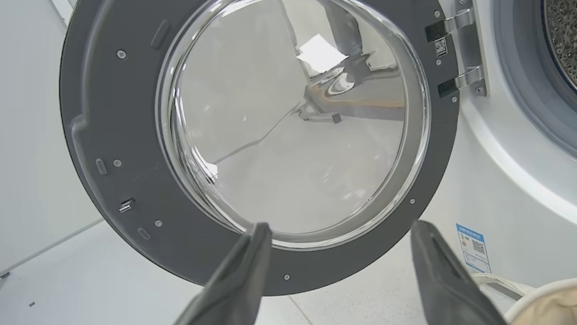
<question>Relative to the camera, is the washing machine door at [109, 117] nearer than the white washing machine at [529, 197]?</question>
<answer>yes</answer>
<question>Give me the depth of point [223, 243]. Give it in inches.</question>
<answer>approx. 18.0 in</answer>
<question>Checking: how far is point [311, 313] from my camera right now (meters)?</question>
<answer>approx. 0.853 m</answer>
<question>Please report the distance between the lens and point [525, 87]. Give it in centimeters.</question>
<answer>approx. 44.4 cm</answer>
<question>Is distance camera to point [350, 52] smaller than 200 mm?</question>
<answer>no</answer>
